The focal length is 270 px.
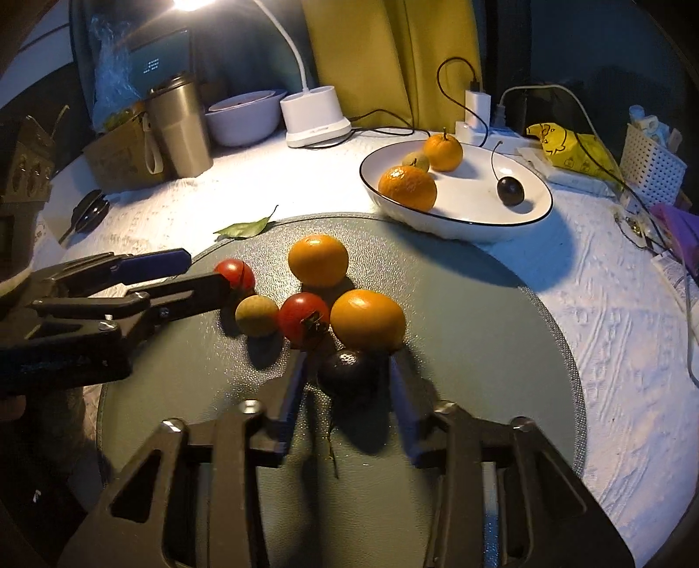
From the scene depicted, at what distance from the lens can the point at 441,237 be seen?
0.188m

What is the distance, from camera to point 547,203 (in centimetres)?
16.8

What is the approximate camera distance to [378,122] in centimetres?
39.5

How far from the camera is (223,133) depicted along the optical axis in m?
0.351

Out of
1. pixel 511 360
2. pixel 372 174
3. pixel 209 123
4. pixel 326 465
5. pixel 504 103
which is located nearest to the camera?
pixel 326 465

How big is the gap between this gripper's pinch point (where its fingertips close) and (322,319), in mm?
24

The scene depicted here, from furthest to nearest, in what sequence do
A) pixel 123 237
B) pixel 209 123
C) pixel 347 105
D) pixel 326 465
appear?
pixel 347 105, pixel 209 123, pixel 123 237, pixel 326 465

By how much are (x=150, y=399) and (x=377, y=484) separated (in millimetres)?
141

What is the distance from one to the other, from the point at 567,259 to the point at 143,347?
33.4cm

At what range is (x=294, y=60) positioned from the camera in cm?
30.2

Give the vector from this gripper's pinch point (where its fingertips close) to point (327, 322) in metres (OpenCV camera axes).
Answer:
(-0.011, -0.019, 0.004)

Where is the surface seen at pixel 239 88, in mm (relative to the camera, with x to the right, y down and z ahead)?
(-216, -399, 405)

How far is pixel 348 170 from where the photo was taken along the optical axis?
28.5 centimetres

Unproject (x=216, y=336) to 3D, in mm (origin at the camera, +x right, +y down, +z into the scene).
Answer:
(-81, 32, 153)

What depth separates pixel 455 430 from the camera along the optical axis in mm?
65

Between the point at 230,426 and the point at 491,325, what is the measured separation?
5.44 inches

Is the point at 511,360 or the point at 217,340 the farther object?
the point at 217,340

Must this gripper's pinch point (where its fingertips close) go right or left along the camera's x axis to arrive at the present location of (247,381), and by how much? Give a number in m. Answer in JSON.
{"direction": "left", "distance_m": 0.054}

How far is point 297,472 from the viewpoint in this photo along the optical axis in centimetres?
9.9

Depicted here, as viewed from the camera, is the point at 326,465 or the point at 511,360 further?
the point at 511,360

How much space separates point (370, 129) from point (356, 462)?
17.42 inches

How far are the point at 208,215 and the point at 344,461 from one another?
26.0 cm

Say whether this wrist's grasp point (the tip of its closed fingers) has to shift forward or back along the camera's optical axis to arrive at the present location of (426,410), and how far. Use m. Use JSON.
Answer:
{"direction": "back", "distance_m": 0.054}

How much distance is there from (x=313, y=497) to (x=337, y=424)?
38mm

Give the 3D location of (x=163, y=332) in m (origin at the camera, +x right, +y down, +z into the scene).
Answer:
(-0.130, 0.033, 0.158)

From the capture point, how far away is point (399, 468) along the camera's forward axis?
96 millimetres
